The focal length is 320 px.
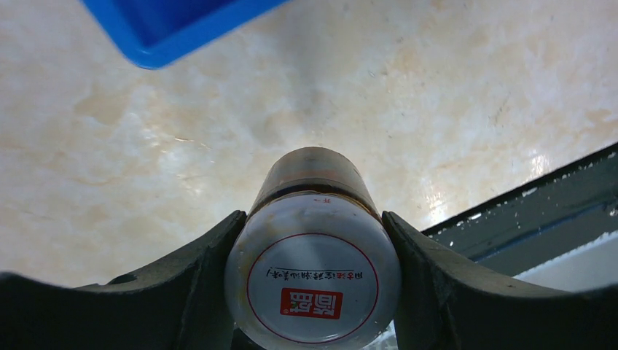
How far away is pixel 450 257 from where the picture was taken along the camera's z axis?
3.50 inches

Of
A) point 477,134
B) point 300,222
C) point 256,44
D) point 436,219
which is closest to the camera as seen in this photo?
point 300,222

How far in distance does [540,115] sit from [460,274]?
300mm

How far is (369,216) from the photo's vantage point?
104mm

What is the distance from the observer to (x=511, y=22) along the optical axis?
254 millimetres

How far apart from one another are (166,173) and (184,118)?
5.1cm

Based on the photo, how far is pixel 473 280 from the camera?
6.9cm

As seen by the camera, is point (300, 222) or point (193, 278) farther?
point (300, 222)

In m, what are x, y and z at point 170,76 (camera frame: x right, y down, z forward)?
(-0.104, -0.071, 0.228)

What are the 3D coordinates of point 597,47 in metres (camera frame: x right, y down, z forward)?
(0.252, -0.113, 0.277)

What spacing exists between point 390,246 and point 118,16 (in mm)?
148

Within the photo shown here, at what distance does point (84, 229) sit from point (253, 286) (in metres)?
0.24

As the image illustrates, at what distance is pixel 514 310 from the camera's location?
0.05 meters

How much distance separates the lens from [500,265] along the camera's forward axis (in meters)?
0.37

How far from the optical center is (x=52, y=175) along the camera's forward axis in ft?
0.80

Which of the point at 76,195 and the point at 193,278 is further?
the point at 76,195

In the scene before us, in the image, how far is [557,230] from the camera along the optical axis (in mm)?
365

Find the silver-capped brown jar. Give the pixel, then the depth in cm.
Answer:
(313,292), 10.1 cm
